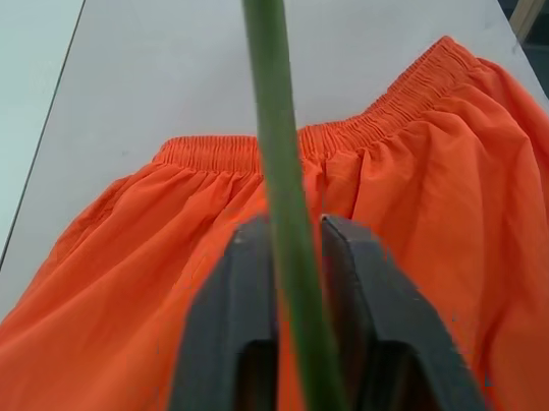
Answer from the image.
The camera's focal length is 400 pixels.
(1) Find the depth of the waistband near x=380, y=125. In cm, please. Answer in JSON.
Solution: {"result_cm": 26.4}
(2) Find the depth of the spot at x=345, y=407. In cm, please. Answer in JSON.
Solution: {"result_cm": 7.0}
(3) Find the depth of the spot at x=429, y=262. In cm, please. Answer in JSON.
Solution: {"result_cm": 20.5}
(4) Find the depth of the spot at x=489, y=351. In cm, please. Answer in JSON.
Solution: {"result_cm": 19.0}
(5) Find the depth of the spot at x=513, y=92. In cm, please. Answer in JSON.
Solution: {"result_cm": 25.2}
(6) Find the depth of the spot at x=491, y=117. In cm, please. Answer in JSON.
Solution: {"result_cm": 24.2}
